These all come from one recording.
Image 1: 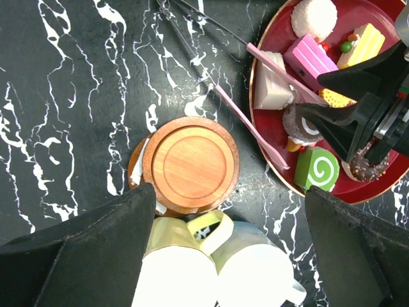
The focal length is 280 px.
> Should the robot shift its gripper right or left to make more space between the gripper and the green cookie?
left
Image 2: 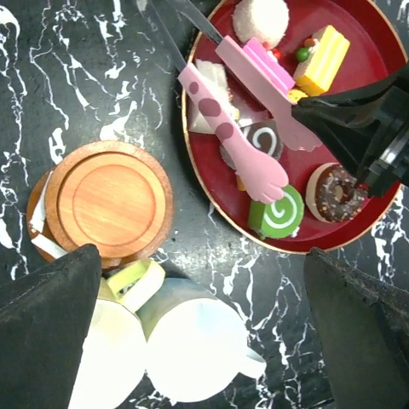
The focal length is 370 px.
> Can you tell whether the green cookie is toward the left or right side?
right
